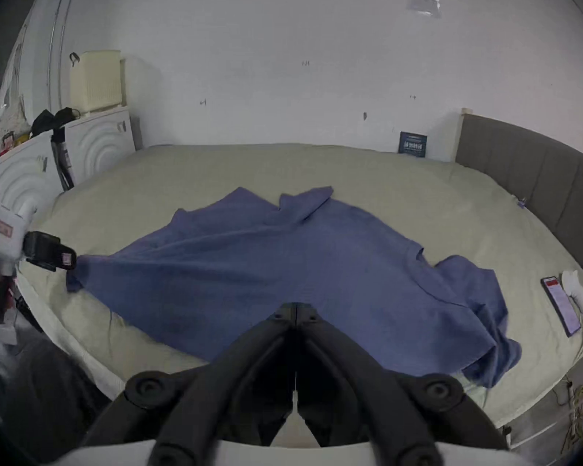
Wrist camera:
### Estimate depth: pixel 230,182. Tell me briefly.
Pixel 230,182 is at a depth of 56.7cm.

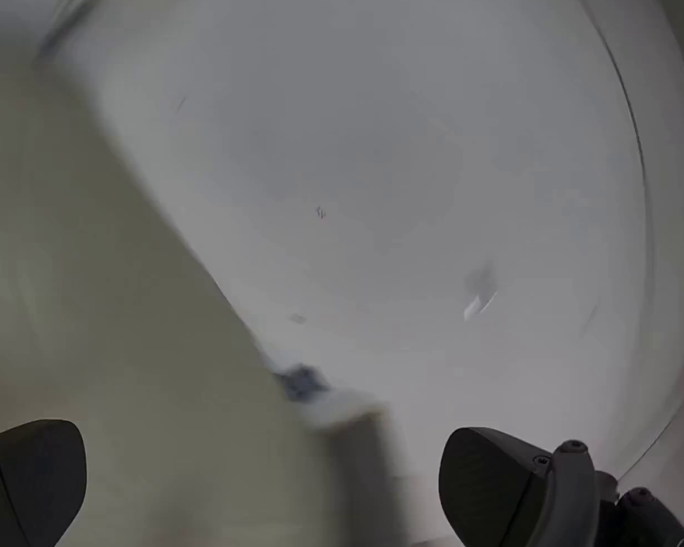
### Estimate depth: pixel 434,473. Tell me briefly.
Pixel 434,473 is at a depth of 186.7cm.

